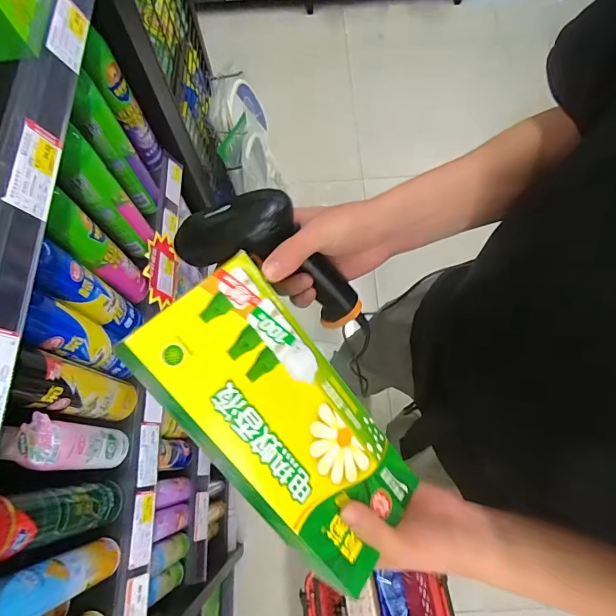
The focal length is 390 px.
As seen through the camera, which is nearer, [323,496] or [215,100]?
[323,496]

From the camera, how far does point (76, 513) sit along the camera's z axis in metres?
0.481

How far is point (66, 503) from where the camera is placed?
0.476m

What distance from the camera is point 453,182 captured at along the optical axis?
34.3cm

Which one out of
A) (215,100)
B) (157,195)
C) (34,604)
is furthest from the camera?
(215,100)

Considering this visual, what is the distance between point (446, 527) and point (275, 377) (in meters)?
0.191

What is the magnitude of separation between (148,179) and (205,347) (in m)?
0.584

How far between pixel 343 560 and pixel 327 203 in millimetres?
1589

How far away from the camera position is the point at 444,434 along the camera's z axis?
461 mm

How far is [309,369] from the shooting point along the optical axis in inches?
11.74

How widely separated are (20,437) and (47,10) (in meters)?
0.472

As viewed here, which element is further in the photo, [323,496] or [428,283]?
[428,283]

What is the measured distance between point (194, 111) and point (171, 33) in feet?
0.601

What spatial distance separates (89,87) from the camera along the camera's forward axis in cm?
53.5

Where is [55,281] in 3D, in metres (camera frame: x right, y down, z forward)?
(-0.308, -0.033, 0.478)

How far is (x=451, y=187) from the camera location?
342mm

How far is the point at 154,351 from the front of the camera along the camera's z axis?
240mm

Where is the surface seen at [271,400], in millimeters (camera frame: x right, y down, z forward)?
(-26, 65, 276)

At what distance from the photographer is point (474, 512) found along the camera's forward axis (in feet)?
1.097

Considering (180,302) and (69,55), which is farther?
(69,55)

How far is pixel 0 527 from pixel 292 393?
339mm

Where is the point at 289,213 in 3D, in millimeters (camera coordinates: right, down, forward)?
(-16, -78, 322)

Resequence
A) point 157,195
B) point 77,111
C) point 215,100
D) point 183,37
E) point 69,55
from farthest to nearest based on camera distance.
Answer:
point 215,100 > point 183,37 > point 157,195 > point 77,111 > point 69,55
